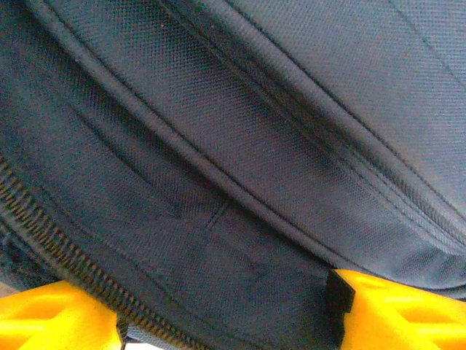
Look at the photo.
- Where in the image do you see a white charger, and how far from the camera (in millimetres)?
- I can't answer that: there isn't a white charger in the photo.
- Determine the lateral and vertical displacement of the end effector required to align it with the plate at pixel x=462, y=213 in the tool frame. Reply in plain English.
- I'd need a view that shows the plate, and this one doesn't.
